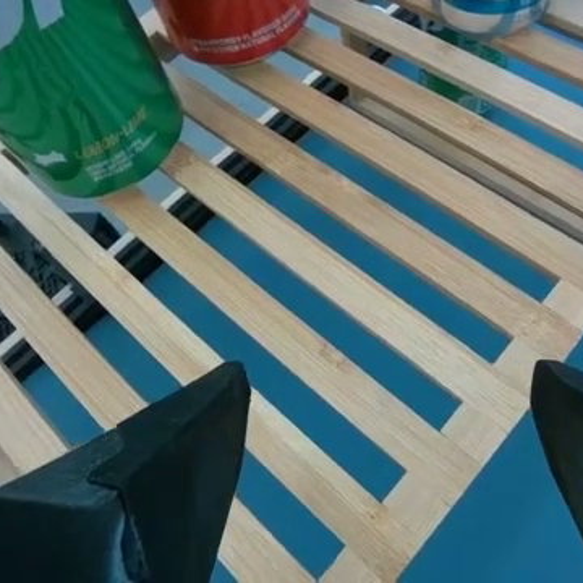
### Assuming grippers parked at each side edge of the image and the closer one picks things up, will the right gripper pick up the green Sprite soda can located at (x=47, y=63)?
no

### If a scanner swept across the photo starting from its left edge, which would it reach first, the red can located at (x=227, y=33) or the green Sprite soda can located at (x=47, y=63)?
the green Sprite soda can

